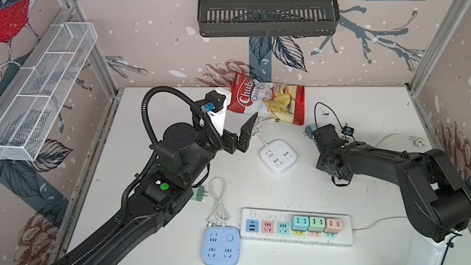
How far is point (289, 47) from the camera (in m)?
1.16
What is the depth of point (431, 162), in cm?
56.8
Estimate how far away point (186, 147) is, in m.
0.52
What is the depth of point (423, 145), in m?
1.04
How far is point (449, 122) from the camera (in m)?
1.06
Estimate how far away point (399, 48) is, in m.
1.15
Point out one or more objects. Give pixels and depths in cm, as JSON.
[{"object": "pink charger plug", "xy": [333, 225], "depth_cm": 81.8}, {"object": "green charger plug", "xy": [316, 224], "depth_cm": 81.8}, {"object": "blue strip coiled cable", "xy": [221, 213], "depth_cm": 90.3}]
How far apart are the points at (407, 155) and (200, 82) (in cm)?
86.2
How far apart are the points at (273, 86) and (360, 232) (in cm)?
57.6
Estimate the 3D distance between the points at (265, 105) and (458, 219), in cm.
69.6
